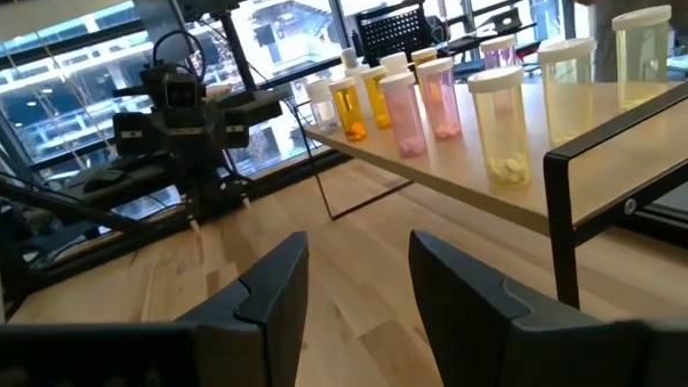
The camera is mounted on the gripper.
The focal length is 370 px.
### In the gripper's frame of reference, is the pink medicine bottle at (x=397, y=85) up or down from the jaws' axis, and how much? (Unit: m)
0.026 metres up.

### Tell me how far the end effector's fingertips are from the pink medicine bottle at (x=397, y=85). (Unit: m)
0.193 metres.

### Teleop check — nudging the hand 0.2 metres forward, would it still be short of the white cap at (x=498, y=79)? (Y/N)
N.

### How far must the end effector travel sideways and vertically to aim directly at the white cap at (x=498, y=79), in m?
0.075 metres right, 0.038 metres up.

